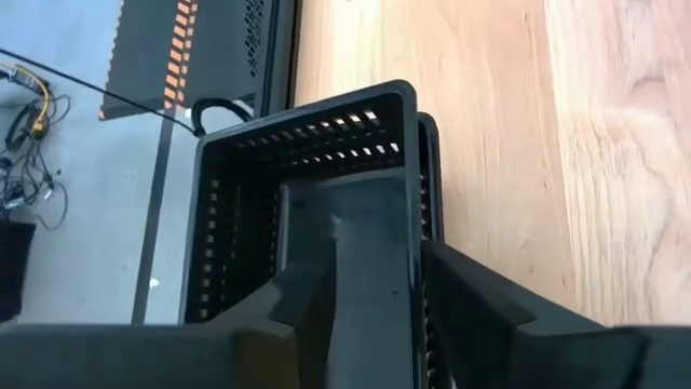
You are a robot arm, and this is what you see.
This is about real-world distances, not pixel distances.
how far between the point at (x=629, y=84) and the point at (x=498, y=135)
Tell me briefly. I get 62 millimetres.
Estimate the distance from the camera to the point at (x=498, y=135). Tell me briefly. Maybe 182 millimetres.
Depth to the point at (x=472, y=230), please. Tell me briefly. 177 millimetres.
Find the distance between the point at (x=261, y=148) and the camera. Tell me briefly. Roughly 174 millimetres from the viewpoint.
